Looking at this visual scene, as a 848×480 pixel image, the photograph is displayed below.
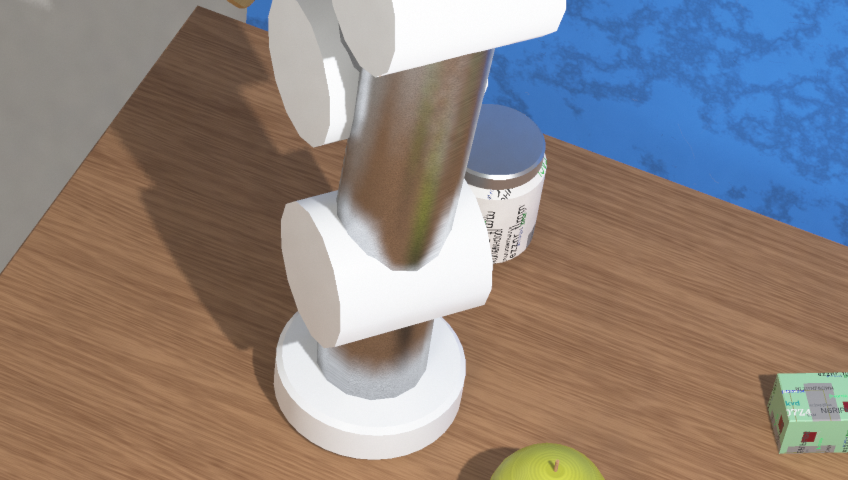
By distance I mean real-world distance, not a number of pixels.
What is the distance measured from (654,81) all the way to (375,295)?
520mm

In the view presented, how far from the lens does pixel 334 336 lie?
179.3 cm

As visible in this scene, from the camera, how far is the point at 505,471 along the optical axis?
1811 millimetres

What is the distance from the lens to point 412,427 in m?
1.871

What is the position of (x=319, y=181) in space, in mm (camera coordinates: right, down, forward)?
(-79, -44, 2061)

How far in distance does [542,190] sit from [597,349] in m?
0.159

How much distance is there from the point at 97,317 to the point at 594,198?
0.395 meters

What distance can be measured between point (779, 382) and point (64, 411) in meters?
0.501

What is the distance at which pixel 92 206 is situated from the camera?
202.1 cm

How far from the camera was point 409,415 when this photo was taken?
187.4cm

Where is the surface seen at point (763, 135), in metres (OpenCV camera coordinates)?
(0.275, -0.085, 2.209)

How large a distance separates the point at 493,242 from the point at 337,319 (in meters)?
0.249

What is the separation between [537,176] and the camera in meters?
1.978

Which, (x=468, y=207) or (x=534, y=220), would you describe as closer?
(x=468, y=207)

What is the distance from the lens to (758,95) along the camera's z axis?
7.158 ft

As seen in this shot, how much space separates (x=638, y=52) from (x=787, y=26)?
5.38 inches

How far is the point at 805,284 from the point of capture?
2.041 meters

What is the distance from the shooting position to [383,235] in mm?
1750

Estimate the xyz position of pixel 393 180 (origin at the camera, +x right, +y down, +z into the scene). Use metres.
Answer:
(-0.019, -0.037, 1.705)

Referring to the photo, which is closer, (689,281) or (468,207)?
(468,207)
